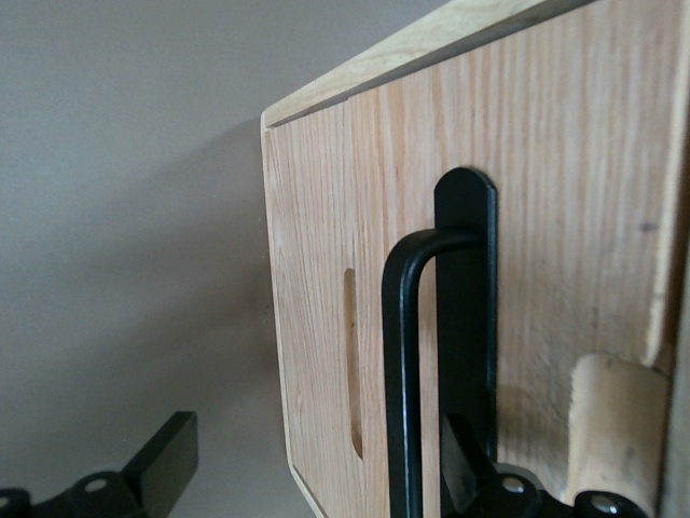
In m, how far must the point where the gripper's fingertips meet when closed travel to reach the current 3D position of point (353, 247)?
0.10

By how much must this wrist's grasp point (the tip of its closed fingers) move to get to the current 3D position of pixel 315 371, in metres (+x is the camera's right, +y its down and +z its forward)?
(-0.013, 0.030, 0.160)

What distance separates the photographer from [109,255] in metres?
0.32

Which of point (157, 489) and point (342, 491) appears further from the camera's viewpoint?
point (342, 491)

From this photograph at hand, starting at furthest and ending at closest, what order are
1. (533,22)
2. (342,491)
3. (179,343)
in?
(179,343)
(342,491)
(533,22)

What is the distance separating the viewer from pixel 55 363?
0.32 metres

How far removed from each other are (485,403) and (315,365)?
0.19 metres

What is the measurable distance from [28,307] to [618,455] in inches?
14.20

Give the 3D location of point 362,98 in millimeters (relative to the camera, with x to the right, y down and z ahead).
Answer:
(7, -82, 205)

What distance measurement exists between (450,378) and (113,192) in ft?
0.94

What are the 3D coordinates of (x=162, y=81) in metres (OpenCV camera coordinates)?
(-0.144, -0.142, 0.322)

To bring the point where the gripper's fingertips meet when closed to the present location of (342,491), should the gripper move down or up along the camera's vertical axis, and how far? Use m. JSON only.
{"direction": "down", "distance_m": 0.116}

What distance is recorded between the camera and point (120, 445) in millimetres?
346

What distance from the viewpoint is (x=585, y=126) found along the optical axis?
11.2 cm

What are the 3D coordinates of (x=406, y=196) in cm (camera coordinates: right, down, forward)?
(2.6, -3.0, 18.6)

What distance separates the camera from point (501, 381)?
14.9 centimetres

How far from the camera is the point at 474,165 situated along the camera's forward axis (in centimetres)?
14.8

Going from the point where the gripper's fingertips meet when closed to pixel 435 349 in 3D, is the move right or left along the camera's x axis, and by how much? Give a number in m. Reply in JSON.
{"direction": "right", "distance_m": 0.048}

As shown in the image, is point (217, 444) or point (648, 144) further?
point (217, 444)

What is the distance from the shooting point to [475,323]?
0.496 ft

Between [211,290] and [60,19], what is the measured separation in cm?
22.1

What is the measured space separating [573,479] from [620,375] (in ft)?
0.13

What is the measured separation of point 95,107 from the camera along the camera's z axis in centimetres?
30.4

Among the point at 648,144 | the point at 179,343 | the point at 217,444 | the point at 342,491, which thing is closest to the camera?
the point at 648,144

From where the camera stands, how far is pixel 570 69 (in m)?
0.11

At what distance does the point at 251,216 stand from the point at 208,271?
6.1 centimetres

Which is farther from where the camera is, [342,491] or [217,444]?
[217,444]
